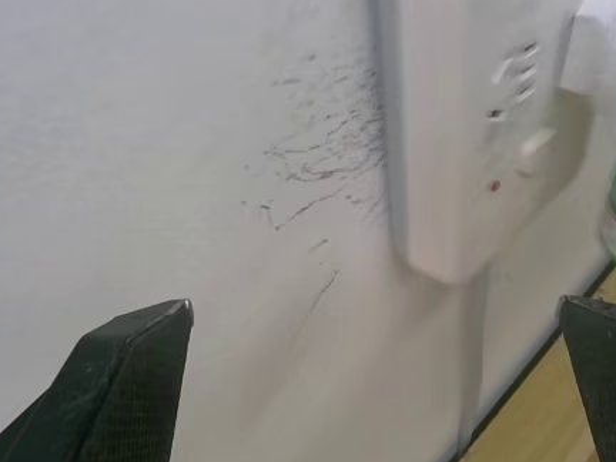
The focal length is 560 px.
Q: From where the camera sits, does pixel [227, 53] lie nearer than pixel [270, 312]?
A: yep
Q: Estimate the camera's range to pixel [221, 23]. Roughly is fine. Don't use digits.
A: five inches
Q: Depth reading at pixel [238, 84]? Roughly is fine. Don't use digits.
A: five inches
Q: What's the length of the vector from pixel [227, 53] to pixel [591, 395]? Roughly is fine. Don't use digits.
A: four inches
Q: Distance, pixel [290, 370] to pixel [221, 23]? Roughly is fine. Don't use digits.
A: four inches
